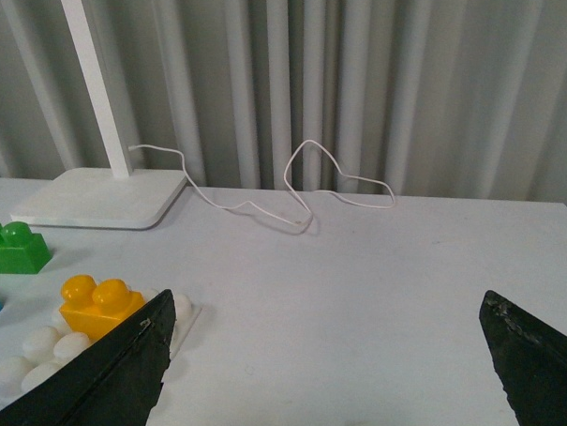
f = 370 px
Operator: What's the camera depth reading for the spot at (360, 305)? Give it in metres.
Robot: 0.374 metres.
Operator: Can you tell how far the spot at (32, 250) is from the camera? Give it in metres.
Robot: 0.423 metres.
Operator: what's the real distance the spot at (166, 315) to the spot at (383, 172)
Give it in metres.
Robot: 0.547 metres.
Operator: What is the Euclidean distance between the spot at (204, 121) and the spot at (32, 250)? Give it in metres.
Robot: 0.313 metres.
Operator: hey which is further back, the spot at (166, 315) or the spot at (204, 121)
Robot: The spot at (204, 121).
Operator: Range to the spot at (383, 172)? Give it in metres.
Robot: 0.598 metres.
Operator: how far away is the spot at (318, 329) from the camera in this shot
Give it in metres.
Robot: 0.349 metres.
Operator: How far is the spot at (401, 270) from me, looking through this camera? Give it in metres.
Robot: 0.419 metres.
